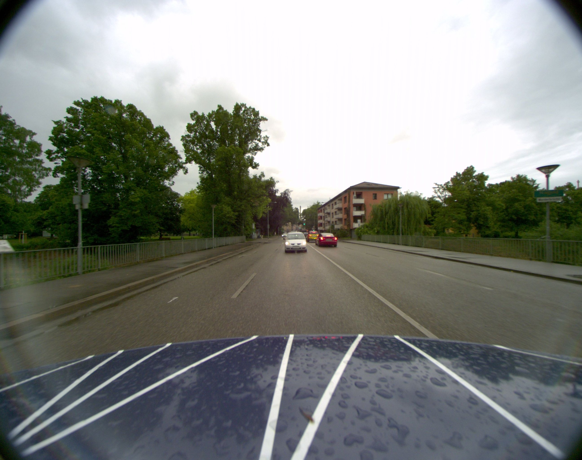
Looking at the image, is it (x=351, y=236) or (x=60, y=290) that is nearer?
(x=60, y=290)

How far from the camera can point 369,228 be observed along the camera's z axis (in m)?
34.5

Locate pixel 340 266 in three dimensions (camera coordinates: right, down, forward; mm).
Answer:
(2217, 1563, 9431)

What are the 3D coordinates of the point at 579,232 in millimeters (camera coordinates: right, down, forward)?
(34914, 46, 24798)

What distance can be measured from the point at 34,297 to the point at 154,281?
8.59 feet

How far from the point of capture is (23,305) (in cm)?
478

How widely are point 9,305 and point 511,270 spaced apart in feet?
50.8

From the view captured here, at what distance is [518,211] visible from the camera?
36674 mm

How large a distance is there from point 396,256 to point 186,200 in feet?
145

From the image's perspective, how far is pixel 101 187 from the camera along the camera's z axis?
27.1m

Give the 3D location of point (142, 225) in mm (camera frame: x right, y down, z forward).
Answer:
(-20944, -977, 28623)

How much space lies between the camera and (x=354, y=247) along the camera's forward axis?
817 inches

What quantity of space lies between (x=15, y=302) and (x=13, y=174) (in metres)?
59.1

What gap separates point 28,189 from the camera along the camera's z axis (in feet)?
148

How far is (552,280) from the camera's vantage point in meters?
6.57

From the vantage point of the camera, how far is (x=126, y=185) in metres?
25.1

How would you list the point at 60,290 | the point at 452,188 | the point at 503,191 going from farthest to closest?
the point at 503,191 > the point at 452,188 > the point at 60,290

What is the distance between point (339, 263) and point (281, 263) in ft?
9.87

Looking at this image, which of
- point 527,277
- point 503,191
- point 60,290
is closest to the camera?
point 60,290

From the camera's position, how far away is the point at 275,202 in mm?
58914

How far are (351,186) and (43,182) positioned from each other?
218 ft

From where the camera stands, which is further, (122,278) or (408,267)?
(408,267)
